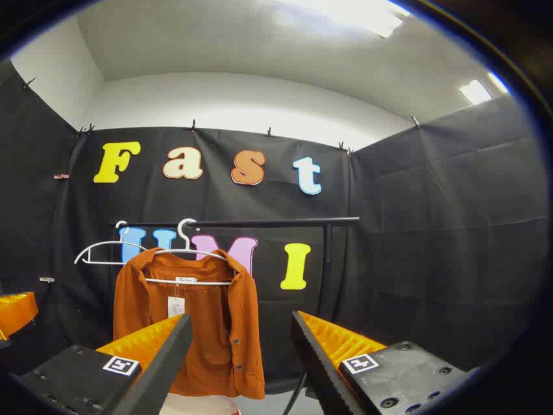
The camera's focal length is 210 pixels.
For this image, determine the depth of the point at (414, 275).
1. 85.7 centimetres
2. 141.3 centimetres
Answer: 1. 85.7 centimetres
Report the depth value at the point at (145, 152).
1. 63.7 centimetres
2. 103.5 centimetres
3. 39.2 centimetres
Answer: 2. 103.5 centimetres
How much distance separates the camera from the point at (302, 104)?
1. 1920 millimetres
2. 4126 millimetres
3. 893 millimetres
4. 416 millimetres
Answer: 1. 1920 millimetres
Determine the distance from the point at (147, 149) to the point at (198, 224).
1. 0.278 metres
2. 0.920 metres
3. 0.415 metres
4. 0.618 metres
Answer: 2. 0.920 metres
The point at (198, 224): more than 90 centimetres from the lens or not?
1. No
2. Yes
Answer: 1. No
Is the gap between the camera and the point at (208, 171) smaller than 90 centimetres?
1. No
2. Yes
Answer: 1. No
